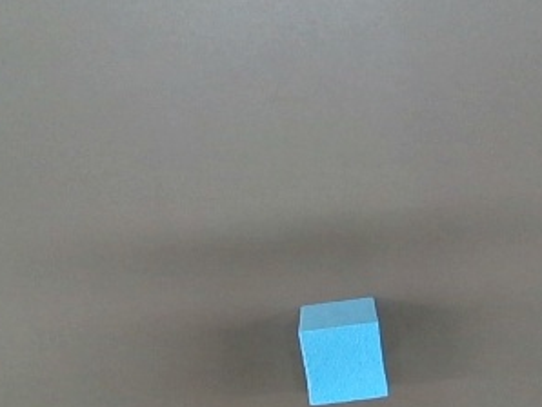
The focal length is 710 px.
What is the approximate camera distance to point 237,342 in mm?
585

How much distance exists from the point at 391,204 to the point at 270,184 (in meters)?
0.10

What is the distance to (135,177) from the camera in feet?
1.84

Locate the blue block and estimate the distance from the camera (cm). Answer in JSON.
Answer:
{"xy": [344, 353], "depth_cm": 52.0}

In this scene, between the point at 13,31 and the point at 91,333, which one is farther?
the point at 91,333

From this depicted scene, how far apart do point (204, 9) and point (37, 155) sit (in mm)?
175

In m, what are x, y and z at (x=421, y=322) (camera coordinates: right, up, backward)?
(0.123, -0.097, -0.574)

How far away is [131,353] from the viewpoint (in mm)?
592

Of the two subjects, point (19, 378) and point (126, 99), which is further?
point (19, 378)

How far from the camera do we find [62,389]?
0.60 m

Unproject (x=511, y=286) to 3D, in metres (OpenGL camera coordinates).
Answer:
(0.195, -0.067, -0.563)

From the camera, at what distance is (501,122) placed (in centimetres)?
53.6

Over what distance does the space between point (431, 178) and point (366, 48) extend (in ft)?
0.37

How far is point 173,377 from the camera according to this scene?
0.59 metres

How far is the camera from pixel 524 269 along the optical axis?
0.56m

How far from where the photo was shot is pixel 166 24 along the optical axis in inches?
21.06

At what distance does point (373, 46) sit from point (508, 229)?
18.0cm
